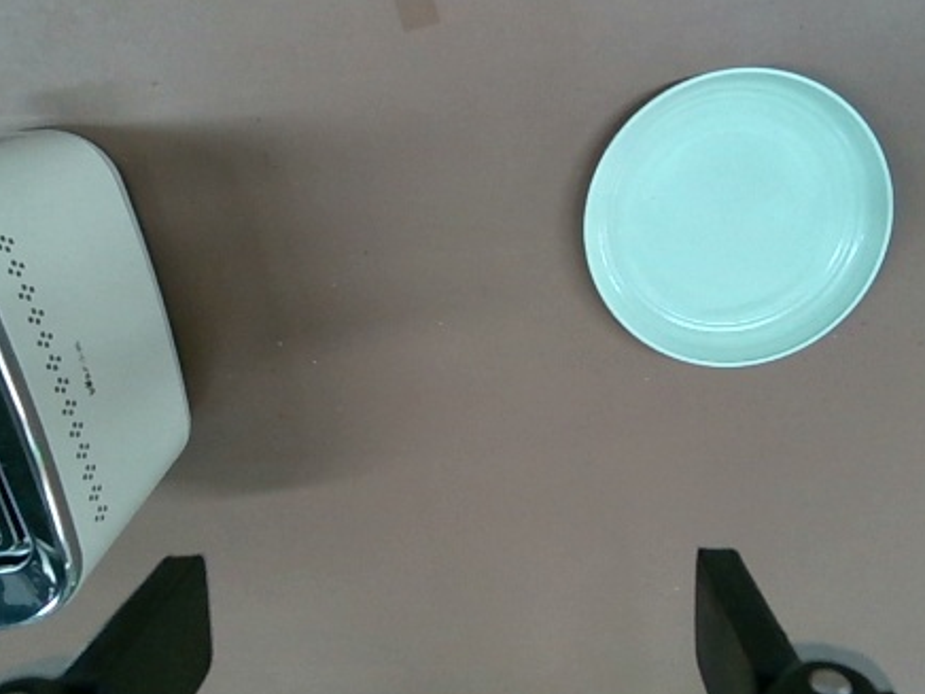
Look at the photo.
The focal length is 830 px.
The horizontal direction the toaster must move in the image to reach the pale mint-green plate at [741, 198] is right.
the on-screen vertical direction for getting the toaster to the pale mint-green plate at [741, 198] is up
